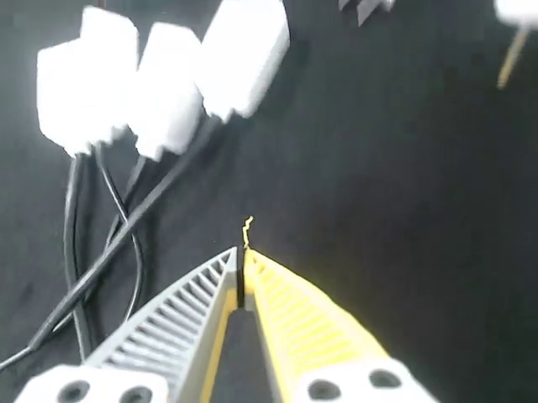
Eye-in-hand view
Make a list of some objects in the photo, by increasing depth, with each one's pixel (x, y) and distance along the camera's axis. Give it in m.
gray plastic part: [172, 337], 0.088 m
white plug adapter: [165, 111], 0.172 m
white plug adapter: [245, 43], 0.178 m
white plug adapter: [110, 39], 0.184 m
white plug adapter: [69, 116], 0.191 m

